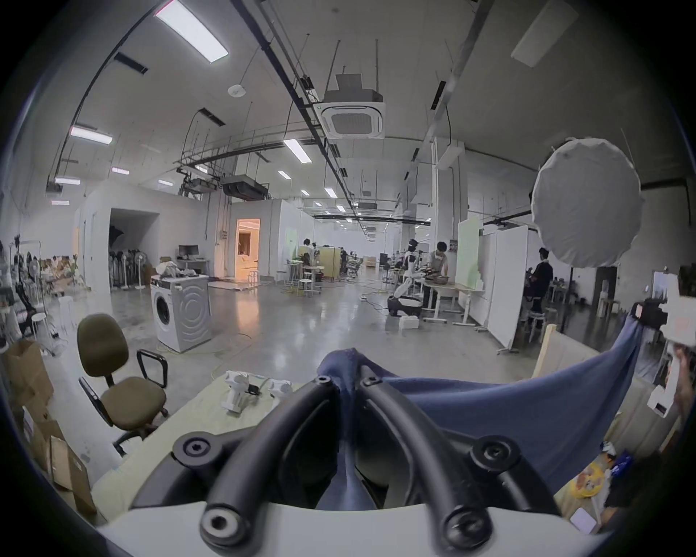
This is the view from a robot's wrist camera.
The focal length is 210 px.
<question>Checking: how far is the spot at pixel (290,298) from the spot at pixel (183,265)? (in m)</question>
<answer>It's about 3.93 meters.</answer>
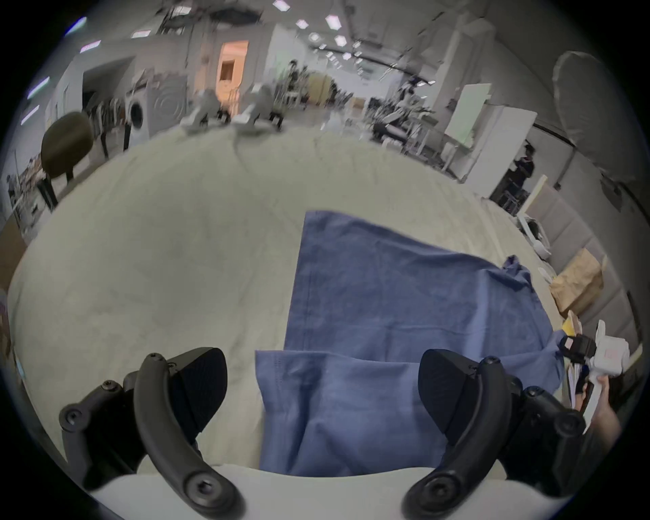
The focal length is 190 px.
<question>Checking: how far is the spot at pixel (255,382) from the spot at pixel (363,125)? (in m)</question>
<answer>It's about 5.14 meters.</answer>
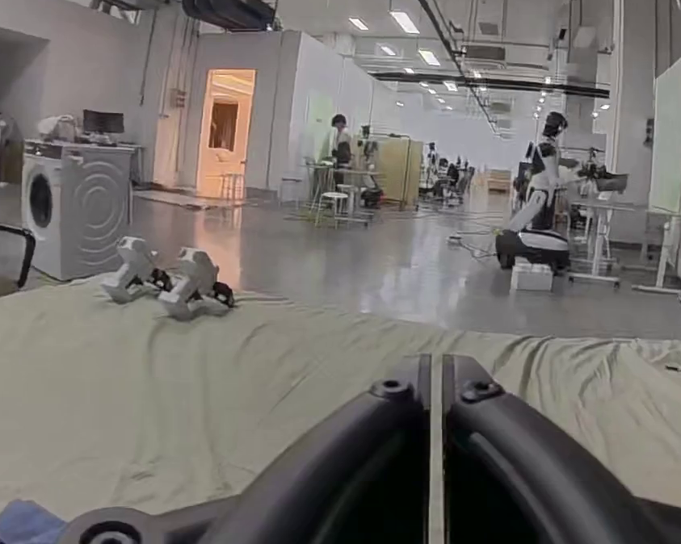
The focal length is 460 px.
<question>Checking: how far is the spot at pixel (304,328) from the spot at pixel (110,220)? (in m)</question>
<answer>It's about 2.18 meters.</answer>
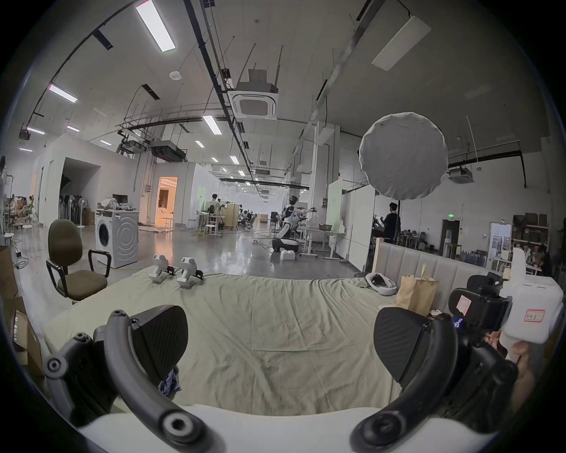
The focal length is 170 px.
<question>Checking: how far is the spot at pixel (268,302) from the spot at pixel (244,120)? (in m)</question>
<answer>It's about 7.59 meters.</answer>
